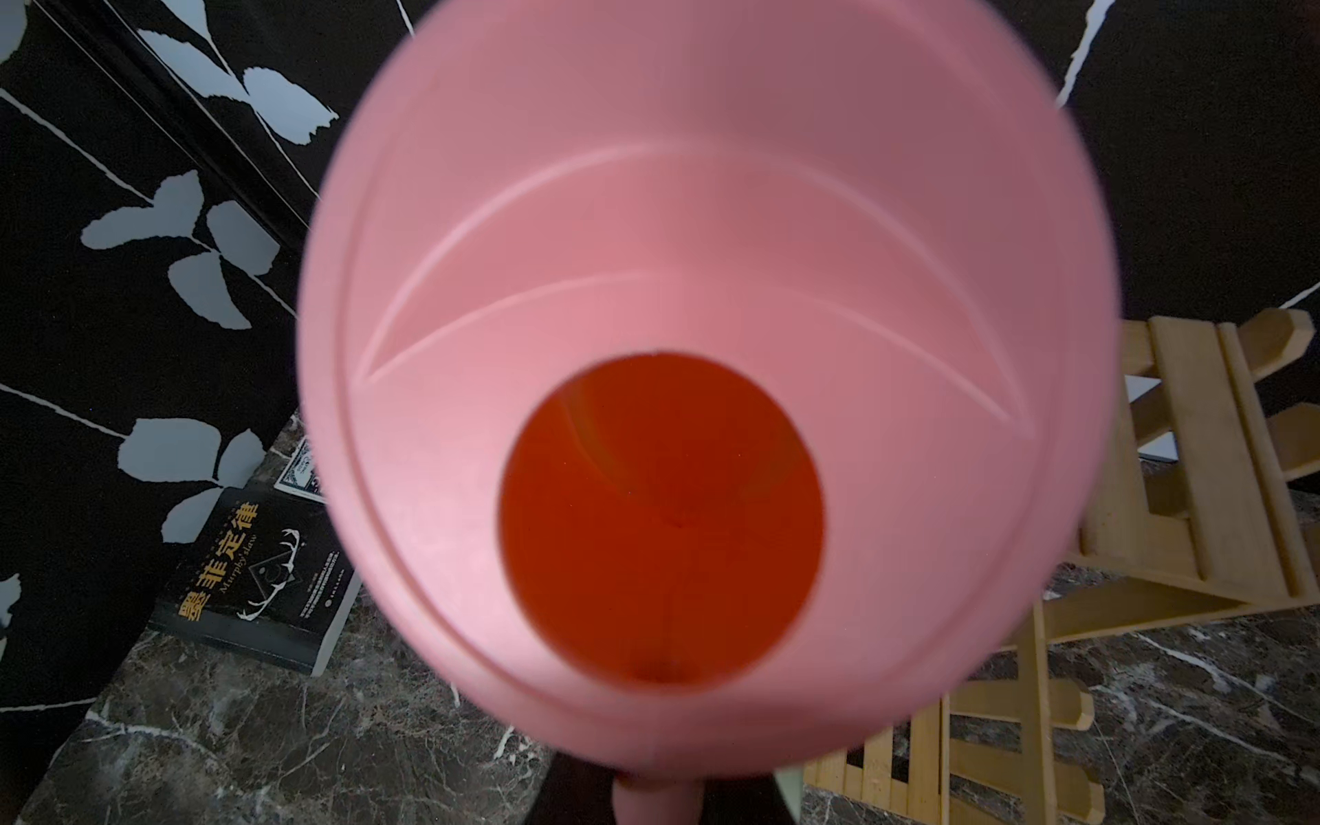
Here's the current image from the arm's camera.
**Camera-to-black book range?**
18.9 in

